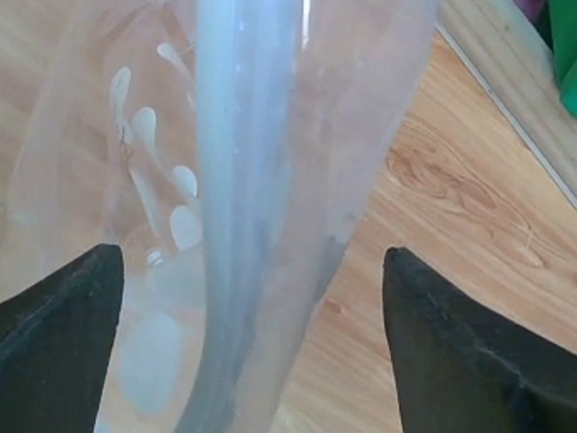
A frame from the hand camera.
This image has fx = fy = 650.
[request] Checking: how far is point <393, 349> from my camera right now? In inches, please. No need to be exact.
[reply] 6
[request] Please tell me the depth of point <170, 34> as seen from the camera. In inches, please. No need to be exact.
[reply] 15
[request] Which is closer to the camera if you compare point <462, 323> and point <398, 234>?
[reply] point <462, 323>
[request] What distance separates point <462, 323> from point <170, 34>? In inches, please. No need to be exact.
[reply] 12
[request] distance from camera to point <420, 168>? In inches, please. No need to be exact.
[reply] 16
